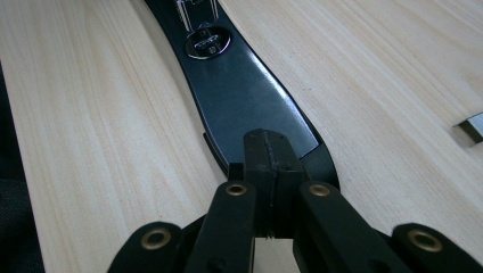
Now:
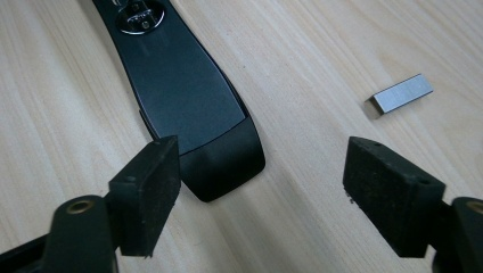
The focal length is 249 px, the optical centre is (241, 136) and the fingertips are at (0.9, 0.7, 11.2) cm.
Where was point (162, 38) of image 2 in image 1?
[228, 62]
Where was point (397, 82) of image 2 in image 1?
out of view
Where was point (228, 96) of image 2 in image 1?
[299, 121]
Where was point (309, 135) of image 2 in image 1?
[388, 164]
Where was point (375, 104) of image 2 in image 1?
[468, 129]
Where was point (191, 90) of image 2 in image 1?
[260, 114]
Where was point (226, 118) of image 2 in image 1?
[298, 145]
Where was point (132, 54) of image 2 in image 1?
[199, 78]
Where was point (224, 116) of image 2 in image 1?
[296, 142]
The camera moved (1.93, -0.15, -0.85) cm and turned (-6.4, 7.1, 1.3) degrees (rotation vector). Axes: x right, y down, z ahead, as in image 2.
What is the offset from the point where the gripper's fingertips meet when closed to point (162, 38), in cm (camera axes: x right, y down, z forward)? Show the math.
Same point in image 1: (228, 62)
Lens distortion: small
With the camera's turn undone = (228, 62) rotated by (6.4, -7.1, -1.3) degrees = (193, 30)
Shift in x = 193 - 162 = 31 px
Pixels from centre = 193 - 241 = -48 px
Depth = (focal length · move right - pixels from centre · move ahead) / shift = (249 · 1.93 - (-48) · (-0.85)) / 31 = (480.57 - 40.8) / 31 = 439.77 / 31 = 14.2 cm
Right of the camera = (x - centre x) · depth / focal length = (162 - 241) · 14.2 / 249 = -4.5 cm
Down from the camera = (y - centre y) · depth / focal length = (38 - 136) · 14.2 / 249 = -5.6 cm
From the fingertips = (right, down, depth) - fingertips = (-4.5, -5.6, 14.2) - (0.9, 0.7, 11.2) = (-5.4, -6.3, 3.0) cm
Between the fingers? no
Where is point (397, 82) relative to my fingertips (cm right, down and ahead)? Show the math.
Same point in image 1: out of view, so can't triangulate
Depth ≈ 15.2 cm
Right of the camera ≈ 9.7 cm
Down from the camera ≈ -3.3 cm
From the fingertips = (right, down, depth) - fingertips = (9.7, -3.3, 15.2) - (0.9, 0.7, 11.2) = (8.8, -4.0, 4.0) cm
Between the fingers? no
